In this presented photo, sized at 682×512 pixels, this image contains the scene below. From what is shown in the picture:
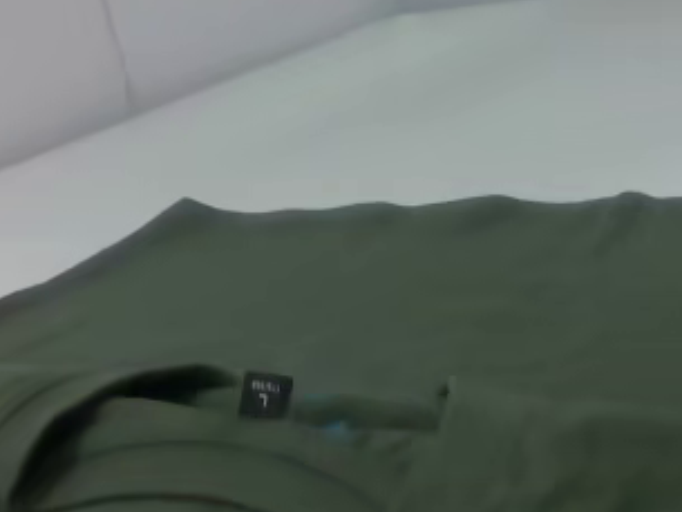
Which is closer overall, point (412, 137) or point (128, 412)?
point (128, 412)

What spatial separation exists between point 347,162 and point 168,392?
1.224 feet

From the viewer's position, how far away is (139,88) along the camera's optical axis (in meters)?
1.224

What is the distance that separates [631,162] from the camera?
2.232 feet

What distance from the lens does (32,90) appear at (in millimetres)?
1138

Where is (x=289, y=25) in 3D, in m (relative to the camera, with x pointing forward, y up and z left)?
(1.365, 0.230, 0.051)

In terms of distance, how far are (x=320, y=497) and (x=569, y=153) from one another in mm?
391

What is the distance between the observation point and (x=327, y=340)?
514 millimetres

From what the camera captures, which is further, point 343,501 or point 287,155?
point 287,155

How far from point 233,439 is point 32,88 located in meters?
0.764

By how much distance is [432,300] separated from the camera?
530 mm

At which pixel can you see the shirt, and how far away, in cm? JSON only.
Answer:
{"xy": [633, 307], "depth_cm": 47.3}

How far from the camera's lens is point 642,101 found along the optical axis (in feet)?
2.674

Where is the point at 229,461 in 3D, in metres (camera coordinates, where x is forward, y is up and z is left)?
(0.420, -0.064, 0.034)

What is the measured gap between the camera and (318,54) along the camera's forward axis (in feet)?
4.369

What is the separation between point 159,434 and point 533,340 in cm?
13.0

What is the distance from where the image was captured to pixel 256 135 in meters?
0.997
